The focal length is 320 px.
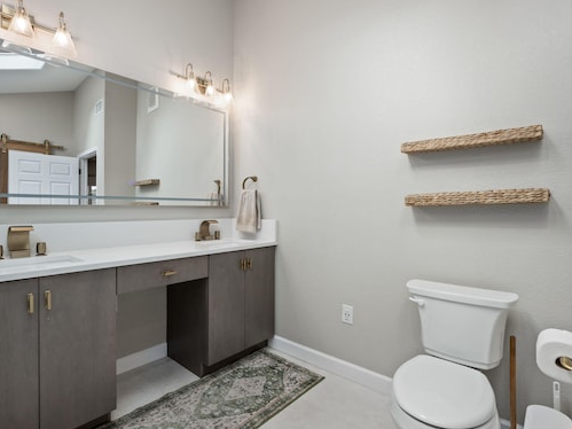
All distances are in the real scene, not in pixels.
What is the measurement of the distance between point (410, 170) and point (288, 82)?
1.14 metres

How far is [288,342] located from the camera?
8.03 feet

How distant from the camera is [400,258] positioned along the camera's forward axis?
1.97m

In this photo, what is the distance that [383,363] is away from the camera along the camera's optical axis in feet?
6.66

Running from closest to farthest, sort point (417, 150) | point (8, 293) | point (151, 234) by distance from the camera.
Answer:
point (8, 293) → point (417, 150) → point (151, 234)

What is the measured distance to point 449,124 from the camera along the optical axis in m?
1.82

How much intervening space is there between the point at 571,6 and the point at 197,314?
2420mm

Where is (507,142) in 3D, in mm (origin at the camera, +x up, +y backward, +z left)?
(329, -1641, -1016)

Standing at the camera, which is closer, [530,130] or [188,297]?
[530,130]

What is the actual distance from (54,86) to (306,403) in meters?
2.31

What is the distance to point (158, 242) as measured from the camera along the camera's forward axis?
2237mm

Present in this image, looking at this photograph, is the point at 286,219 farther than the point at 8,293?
Yes

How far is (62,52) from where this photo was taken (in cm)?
173

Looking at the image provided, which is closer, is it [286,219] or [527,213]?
[527,213]

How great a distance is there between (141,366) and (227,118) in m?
2.04

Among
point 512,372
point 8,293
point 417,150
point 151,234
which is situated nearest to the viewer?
point 8,293

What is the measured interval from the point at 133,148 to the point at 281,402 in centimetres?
185

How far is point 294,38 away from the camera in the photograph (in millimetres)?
2443

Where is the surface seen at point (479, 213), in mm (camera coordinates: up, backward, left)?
(-1, -1746, -961)

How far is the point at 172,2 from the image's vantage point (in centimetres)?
235

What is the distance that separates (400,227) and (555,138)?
0.77 metres

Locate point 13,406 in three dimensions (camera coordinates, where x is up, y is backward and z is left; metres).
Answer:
(-0.77, -1.17, 1.10)

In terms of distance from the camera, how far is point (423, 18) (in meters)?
1.91
